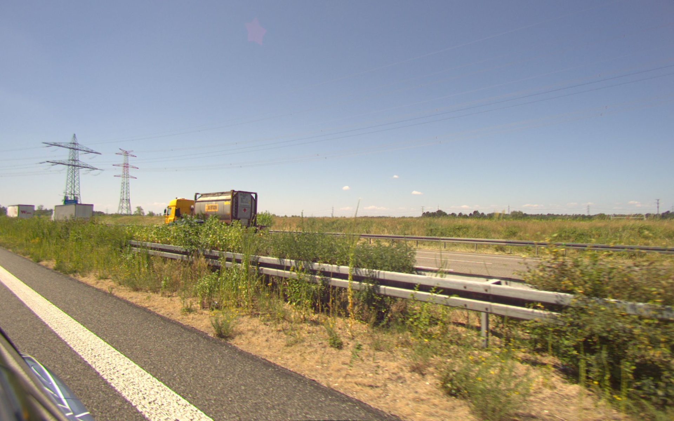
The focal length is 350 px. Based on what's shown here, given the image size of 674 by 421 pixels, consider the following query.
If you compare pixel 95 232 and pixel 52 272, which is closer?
pixel 52 272

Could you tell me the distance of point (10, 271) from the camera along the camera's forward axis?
9.42m

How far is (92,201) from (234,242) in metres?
62.9

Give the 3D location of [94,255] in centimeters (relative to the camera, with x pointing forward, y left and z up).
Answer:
(977, 663, -124)

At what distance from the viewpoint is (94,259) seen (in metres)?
9.81

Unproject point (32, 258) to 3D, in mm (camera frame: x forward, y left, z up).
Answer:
(12114, 10344, -1666)

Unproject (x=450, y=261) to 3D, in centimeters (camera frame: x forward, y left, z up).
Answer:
(424, -144, -61)

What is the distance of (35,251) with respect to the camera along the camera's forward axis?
13.6 metres

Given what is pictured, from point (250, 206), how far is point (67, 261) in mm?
17598

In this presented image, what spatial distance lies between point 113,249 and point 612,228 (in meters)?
25.0

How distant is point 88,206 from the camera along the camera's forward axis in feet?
188

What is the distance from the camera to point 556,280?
10.9 feet

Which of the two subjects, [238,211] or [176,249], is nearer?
[176,249]

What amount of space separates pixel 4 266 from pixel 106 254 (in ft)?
11.6

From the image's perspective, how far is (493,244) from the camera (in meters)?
20.6

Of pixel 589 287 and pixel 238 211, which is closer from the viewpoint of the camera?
pixel 589 287

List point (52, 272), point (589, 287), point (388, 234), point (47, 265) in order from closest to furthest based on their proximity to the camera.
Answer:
point (589, 287) < point (52, 272) < point (47, 265) < point (388, 234)

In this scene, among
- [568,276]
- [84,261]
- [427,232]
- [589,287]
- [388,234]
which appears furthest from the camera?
[388,234]

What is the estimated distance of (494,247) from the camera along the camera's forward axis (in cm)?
2260

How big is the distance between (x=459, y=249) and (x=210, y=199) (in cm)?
2081

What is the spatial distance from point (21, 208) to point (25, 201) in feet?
4.74

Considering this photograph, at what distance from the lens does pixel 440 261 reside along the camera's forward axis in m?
4.42

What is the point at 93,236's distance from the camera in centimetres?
1196
